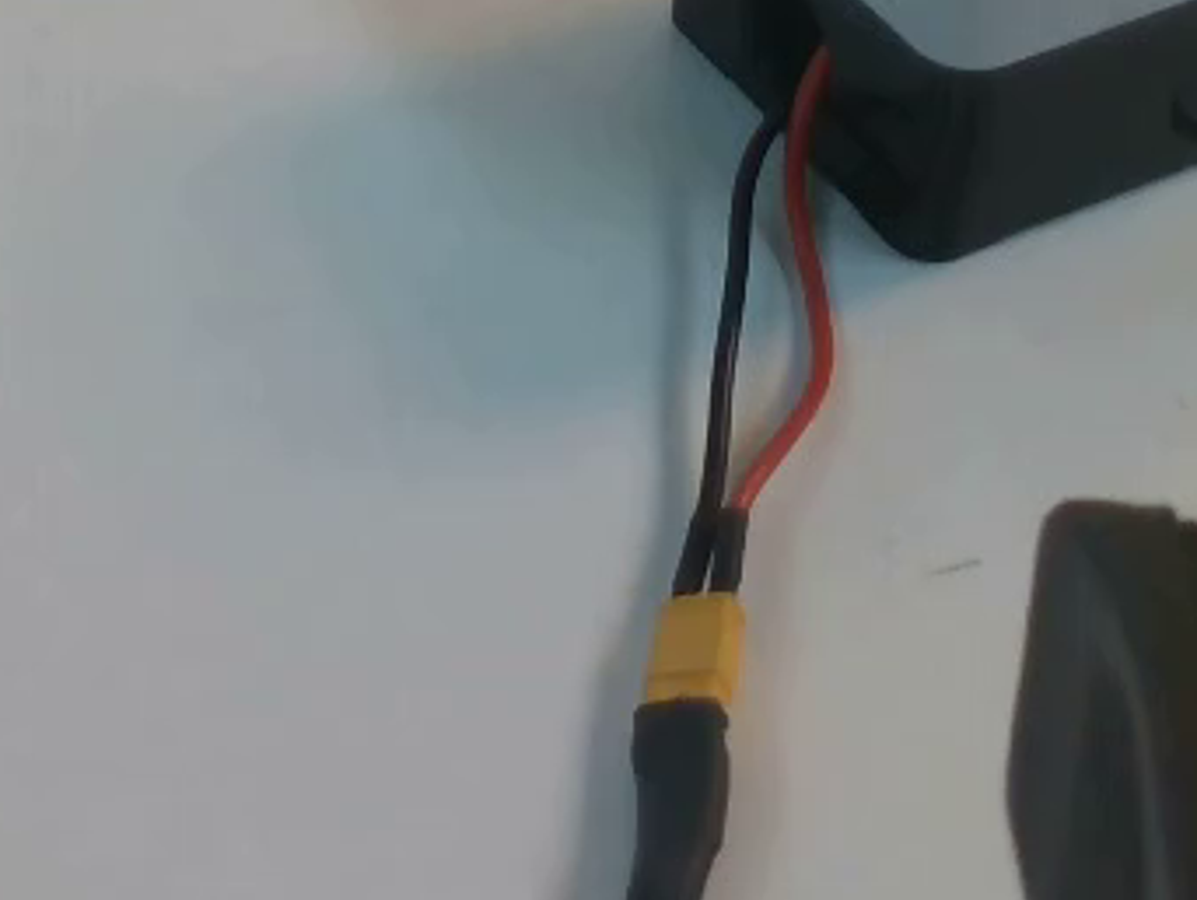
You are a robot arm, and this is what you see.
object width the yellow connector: 0.01 m.
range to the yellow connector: 0.25 m.
